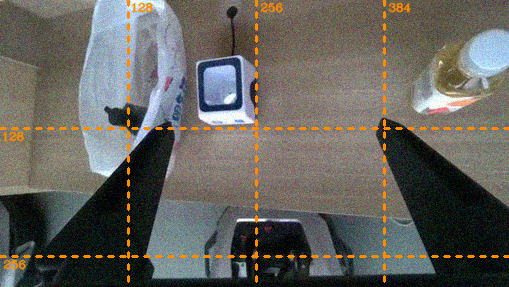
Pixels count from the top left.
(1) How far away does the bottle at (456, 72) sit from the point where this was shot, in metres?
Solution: about 0.255 metres
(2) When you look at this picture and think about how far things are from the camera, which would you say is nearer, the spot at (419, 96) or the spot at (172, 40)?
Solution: the spot at (419, 96)
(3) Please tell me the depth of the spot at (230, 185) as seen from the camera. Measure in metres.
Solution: about 0.488 metres
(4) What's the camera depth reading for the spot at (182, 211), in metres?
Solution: about 1.321 metres
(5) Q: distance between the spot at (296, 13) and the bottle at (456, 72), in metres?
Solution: about 0.308 metres
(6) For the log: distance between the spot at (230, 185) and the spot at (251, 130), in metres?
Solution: about 0.108 metres
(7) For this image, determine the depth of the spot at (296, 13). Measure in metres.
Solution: about 0.482 metres
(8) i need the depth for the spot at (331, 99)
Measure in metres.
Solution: about 0.442 metres
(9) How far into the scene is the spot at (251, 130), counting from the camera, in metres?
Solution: about 0.486 metres
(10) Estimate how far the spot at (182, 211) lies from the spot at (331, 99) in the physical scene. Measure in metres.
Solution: about 1.094 metres
